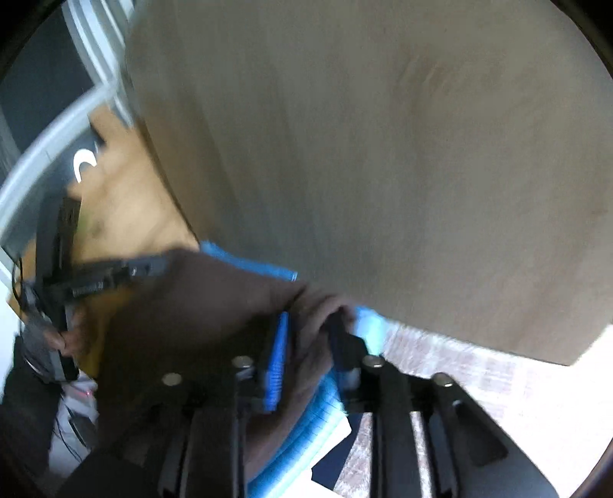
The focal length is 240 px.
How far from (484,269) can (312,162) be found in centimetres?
13.7

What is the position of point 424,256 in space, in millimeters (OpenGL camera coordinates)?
(81, 0, -149)

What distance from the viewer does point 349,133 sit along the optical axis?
0.123 meters

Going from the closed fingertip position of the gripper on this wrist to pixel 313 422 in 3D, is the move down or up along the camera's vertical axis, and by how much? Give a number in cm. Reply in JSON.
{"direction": "down", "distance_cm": 4.5}

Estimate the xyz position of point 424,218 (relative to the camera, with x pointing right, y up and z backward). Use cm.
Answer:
(7.2, 2.3, -13.1)

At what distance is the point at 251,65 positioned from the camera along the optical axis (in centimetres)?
11.9

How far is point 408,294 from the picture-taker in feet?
0.596

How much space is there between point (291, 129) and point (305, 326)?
12.2cm

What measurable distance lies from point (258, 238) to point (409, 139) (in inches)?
7.56

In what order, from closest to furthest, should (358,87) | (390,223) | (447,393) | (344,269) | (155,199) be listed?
(447,393), (358,87), (390,223), (344,269), (155,199)

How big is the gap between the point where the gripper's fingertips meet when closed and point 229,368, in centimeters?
6.5

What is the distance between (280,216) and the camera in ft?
0.683

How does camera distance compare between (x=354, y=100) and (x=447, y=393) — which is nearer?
(x=447, y=393)

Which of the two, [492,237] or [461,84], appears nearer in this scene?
[461,84]

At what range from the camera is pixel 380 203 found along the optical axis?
143mm

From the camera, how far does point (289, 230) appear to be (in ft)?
0.703

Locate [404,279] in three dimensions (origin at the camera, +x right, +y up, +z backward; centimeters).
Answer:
(7.6, -1.8, -17.4)

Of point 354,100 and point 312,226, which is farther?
point 312,226

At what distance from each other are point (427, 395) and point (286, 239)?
0.188m

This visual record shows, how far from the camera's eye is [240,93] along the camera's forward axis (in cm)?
13.9

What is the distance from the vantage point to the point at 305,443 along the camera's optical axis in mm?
90

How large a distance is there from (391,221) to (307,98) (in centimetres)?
9.5

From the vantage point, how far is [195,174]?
0.243m

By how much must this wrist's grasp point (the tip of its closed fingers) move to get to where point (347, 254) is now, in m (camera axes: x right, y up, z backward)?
(0.032, 0.039, -0.062)

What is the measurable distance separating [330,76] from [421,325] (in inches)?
8.31

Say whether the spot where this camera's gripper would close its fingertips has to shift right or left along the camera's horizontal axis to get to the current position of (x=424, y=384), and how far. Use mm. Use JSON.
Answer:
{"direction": "right", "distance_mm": 40}

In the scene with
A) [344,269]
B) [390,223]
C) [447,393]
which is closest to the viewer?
[447,393]
